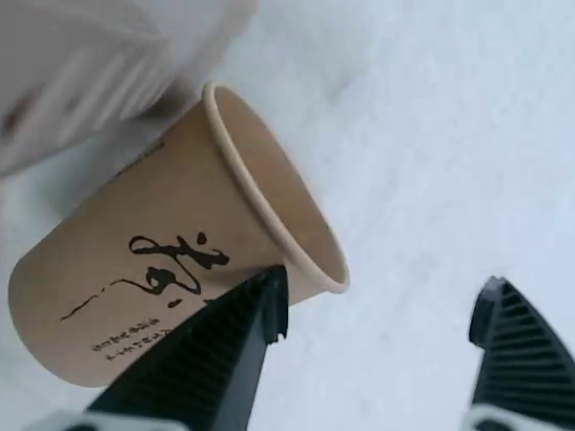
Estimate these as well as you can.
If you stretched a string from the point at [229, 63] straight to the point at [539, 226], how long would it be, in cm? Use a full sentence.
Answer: The point at [229, 63] and the point at [539, 226] are 14.7 cm apart.
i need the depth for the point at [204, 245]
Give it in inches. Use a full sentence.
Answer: Measured from the camera, the point at [204, 245] is 4.7 in away.
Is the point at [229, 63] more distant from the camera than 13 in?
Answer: no
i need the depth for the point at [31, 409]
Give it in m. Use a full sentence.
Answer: The point at [31, 409] appears at a camera distance of 0.207 m.
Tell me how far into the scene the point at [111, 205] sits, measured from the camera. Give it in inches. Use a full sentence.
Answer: From the lens, the point at [111, 205] is about 5.1 in away.
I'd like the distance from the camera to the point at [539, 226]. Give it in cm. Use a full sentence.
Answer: The point at [539, 226] has a depth from the camera of 20.5 cm.
